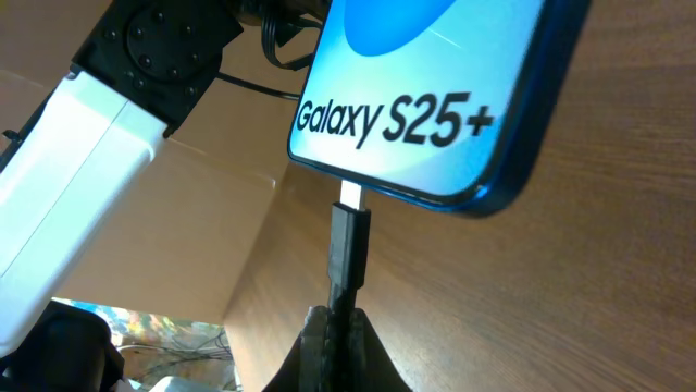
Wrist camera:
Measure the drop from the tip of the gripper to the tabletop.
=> The tool tip's height over the tabletop is 26.0 centimetres.
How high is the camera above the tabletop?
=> The lens's height over the tabletop is 32.0 centimetres.
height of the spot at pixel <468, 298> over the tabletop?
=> Relative to the tabletop, the height of the spot at pixel <468, 298> is 0.0 centimetres.
